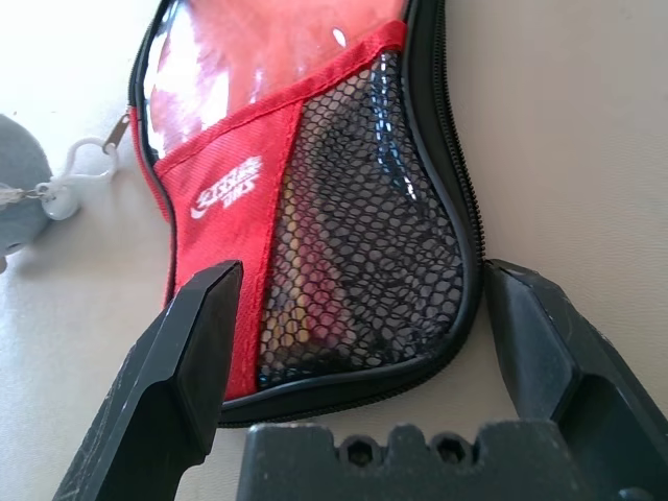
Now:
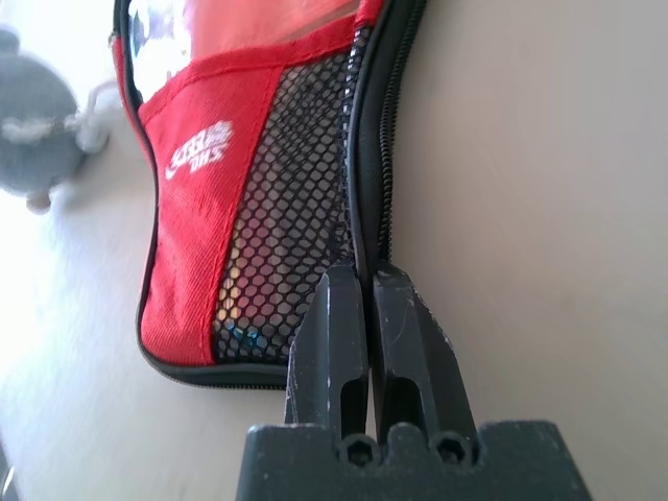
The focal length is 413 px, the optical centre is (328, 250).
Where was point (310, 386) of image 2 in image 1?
on the gripper
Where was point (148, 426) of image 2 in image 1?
out of view
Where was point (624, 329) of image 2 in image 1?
out of view
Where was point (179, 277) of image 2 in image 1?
hidden
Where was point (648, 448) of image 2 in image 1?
out of view
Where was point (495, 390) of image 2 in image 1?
out of view
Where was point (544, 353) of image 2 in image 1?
out of view
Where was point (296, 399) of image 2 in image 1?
on the gripper
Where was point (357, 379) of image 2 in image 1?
on the gripper
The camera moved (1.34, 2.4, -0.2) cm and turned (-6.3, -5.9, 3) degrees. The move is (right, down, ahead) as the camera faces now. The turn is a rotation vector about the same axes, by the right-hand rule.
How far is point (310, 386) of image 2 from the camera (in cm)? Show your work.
Same point in image 1: it moves with the camera, so can't triangulate
Depth ~ 7.8 cm
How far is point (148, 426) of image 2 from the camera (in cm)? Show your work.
Same point in image 1: out of view, so can't triangulate
Depth ~ 18.2 cm
